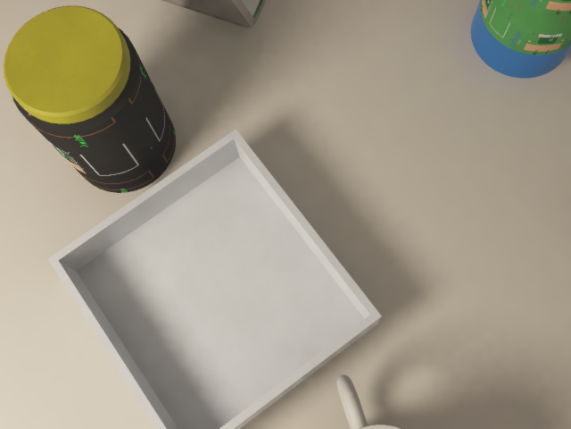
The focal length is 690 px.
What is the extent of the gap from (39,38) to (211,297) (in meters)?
0.23

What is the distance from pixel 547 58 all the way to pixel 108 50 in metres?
0.35

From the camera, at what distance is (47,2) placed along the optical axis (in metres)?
0.65

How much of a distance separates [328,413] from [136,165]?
0.798 ft

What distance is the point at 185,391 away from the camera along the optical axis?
0.53m

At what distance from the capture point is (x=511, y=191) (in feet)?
1.87

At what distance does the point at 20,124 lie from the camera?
612 millimetres

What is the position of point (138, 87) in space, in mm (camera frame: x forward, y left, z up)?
(476, 102, 88)

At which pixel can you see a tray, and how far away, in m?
[213,292], 0.556 m

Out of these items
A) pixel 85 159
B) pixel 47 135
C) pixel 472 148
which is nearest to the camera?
pixel 47 135

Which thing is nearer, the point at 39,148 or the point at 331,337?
the point at 331,337

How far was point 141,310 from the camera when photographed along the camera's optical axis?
55.5 cm

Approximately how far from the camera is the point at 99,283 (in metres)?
0.56

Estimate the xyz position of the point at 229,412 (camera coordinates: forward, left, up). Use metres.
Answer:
(0.528, 0.043, -0.152)

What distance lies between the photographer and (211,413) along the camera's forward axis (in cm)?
52.9

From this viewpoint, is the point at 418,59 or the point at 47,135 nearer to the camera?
the point at 47,135

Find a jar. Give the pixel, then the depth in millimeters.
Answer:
(90,97), 446 millimeters

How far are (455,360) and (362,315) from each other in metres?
0.08

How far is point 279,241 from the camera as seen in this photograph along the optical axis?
0.56 meters
